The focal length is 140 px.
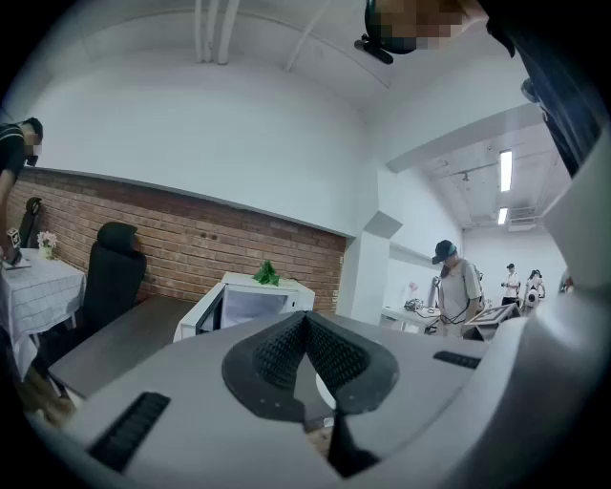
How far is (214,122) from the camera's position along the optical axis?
72.4cm

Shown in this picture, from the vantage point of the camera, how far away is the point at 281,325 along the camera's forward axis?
0.086 metres

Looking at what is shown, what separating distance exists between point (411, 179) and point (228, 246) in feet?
8.957

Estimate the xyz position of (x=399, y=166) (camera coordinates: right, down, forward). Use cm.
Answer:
(91.9, -75.0, 116.5)

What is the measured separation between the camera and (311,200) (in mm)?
1029

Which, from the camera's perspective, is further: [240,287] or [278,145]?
[278,145]

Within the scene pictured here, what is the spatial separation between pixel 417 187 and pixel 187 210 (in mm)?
3064

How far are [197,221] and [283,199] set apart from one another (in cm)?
58.6

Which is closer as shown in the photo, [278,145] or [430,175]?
[278,145]

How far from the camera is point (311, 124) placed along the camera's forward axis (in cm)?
108.0

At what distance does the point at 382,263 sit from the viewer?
1270 mm

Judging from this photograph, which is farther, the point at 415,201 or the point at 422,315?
the point at 415,201

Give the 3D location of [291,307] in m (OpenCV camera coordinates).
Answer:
(-0.067, 0.310, 0.660)

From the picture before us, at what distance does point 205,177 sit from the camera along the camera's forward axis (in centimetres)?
71.6

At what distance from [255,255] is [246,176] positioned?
529 mm

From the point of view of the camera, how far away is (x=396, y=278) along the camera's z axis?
1717 mm

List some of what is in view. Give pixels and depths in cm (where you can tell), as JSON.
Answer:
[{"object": "microwave", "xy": [249, 304], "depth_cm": 76.8}, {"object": "black chair", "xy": [112, 272]}]

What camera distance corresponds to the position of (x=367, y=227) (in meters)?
1.172
